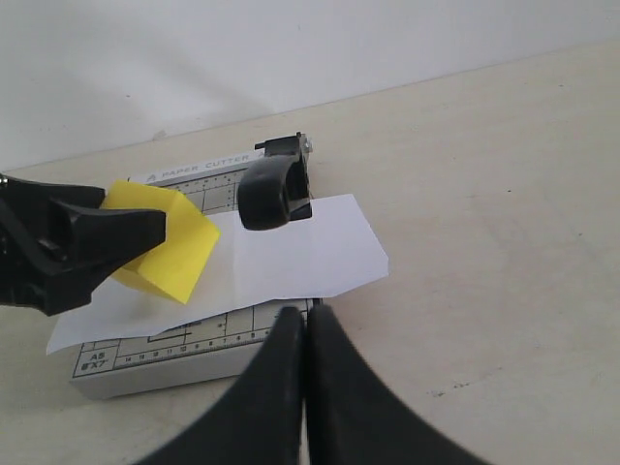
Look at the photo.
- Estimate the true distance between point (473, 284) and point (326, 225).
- Roughly 12.2 cm.
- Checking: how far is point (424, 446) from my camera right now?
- I'd estimate 6.4 cm.
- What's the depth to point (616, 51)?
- About 55.1 cm.
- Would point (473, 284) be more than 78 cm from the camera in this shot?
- No.
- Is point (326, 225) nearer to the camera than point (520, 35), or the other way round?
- Going with point (326, 225).
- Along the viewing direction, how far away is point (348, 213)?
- 40.3 cm from the camera.
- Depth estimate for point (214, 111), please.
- Point (214, 111) sits about 61.5 cm away.
